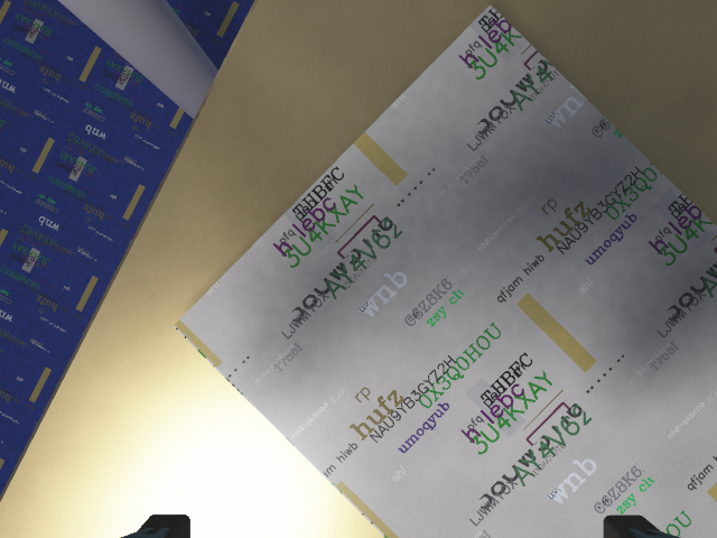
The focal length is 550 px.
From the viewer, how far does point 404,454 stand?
20.0 centimetres

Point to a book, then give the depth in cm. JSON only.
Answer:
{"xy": [485, 314], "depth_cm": 19.9}

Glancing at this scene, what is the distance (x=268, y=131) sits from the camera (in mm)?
212

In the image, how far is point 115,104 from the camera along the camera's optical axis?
105.8 cm

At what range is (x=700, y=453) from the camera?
198mm

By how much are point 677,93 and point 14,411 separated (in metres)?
1.21

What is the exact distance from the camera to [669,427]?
0.20 metres

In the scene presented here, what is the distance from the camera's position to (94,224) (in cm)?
105.8

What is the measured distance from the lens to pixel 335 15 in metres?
0.21

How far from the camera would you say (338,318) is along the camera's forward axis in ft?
0.66

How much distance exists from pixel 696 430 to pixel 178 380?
0.629 ft

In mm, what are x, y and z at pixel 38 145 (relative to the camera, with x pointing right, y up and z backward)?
(-615, 238, -1060)

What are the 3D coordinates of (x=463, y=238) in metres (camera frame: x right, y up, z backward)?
(0.038, 0.011, -0.199)

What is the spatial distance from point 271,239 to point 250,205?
20 mm

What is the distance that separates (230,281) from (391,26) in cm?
11.5
